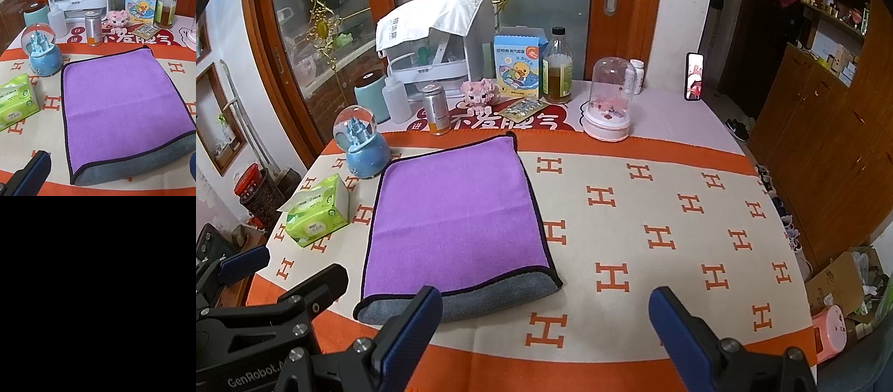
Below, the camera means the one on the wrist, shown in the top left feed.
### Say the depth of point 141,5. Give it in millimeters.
Somewhere near 571 millimeters.

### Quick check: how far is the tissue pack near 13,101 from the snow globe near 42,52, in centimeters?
That's roughly 15.8 centimeters.

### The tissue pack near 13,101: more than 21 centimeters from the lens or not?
yes

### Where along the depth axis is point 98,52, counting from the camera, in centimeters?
About 52.5 centimeters from the camera.

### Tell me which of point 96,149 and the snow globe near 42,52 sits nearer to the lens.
That would be point 96,149.

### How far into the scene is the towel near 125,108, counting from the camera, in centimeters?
It's about 38.1 centimeters away.

